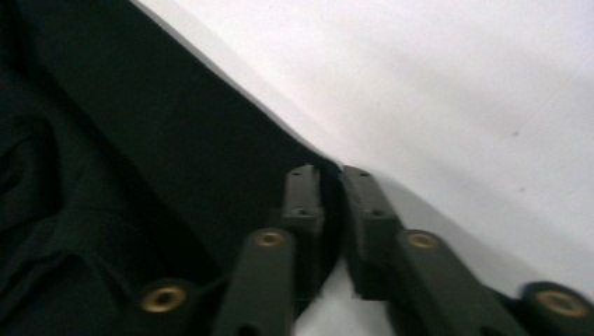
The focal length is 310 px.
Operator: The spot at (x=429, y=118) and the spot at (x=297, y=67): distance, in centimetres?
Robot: About 6.1 centimetres.
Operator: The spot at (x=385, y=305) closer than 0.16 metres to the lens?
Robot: Yep.
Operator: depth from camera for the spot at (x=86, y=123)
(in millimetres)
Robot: About 151 millimetres.
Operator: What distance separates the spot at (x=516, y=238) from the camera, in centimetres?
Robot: About 9.3 centimetres.
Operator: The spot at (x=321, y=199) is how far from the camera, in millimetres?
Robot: About 94 millimetres.
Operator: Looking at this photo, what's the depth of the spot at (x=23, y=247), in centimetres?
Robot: About 11.3 centimetres.
